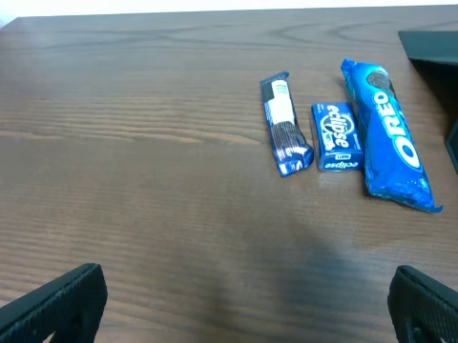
For the box at pixel (339,148), the width is 0.039 m.
Between the glossy blue cookie packet at pixel (396,175) and the box at pixel (339,148), the one that comes first in depth is the glossy blue cookie packet.
